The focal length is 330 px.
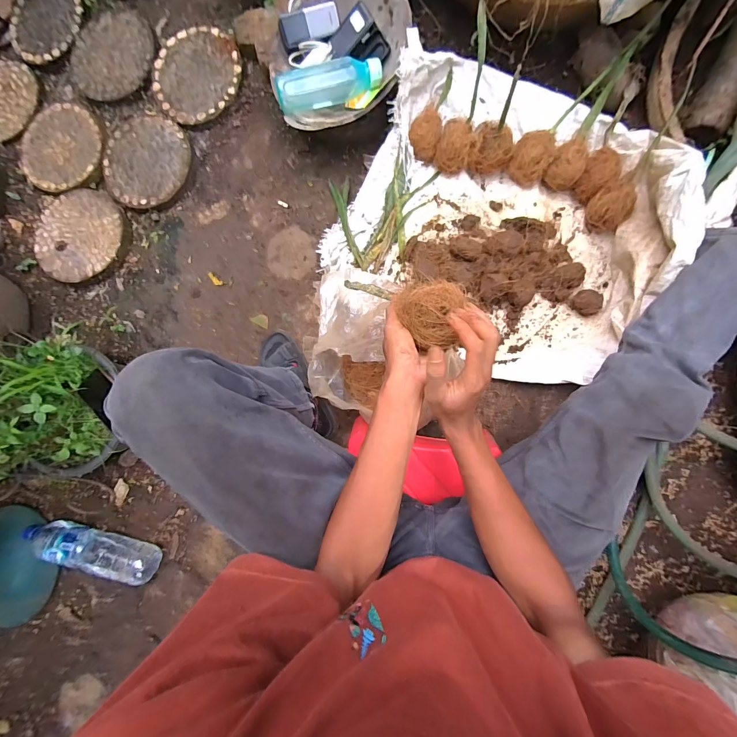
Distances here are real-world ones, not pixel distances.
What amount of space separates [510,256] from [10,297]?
4.017ft

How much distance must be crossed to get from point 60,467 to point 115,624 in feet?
1.305

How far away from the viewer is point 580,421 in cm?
49.7

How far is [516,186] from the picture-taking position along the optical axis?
2.426 feet

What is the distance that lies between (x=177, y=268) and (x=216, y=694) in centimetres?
89.1

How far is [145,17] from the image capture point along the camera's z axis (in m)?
0.857

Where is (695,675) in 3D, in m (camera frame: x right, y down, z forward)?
(0.500, 0.469, 0.503)

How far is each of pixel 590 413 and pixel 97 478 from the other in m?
1.044

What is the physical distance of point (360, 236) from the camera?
782 mm

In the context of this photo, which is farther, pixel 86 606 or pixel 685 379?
pixel 86 606

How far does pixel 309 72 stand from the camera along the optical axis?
2.180 ft

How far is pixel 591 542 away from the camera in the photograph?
0.446m

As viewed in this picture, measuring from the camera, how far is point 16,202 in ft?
2.937

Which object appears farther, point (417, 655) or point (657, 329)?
point (657, 329)

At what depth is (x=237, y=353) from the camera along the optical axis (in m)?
0.818

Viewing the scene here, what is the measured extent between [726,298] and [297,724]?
76.4 centimetres

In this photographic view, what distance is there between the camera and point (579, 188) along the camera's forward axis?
0.702 metres

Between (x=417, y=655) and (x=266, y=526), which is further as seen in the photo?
(x=266, y=526)

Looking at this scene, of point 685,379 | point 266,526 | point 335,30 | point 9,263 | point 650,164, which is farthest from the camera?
point 9,263

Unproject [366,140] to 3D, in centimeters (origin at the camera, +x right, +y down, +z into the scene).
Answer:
(-0.5, -54.1, 78.4)

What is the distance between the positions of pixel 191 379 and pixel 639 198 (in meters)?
0.873

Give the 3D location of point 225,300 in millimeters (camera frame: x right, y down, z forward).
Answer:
(-362, -172, 837)

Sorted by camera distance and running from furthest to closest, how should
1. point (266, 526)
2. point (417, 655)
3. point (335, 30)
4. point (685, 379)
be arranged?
point (335, 30)
point (685, 379)
point (266, 526)
point (417, 655)
